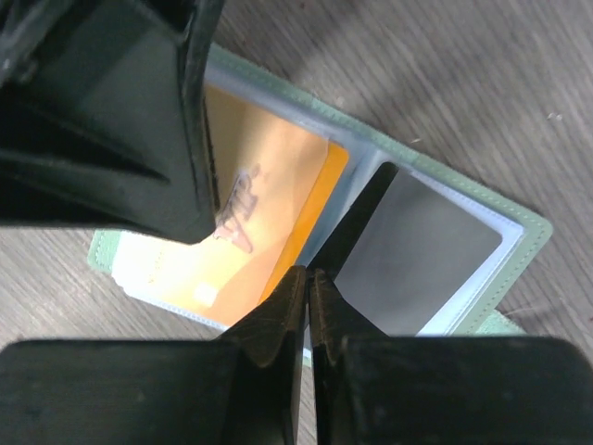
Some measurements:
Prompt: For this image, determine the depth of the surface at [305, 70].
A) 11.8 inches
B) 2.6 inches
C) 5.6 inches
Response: C

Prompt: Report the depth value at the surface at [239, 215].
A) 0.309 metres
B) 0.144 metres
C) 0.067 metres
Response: B

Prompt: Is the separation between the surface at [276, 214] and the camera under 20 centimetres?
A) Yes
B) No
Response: A

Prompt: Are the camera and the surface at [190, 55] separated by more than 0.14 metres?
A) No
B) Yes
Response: A

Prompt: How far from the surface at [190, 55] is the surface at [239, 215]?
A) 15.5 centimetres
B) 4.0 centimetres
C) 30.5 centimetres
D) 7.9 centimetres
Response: D

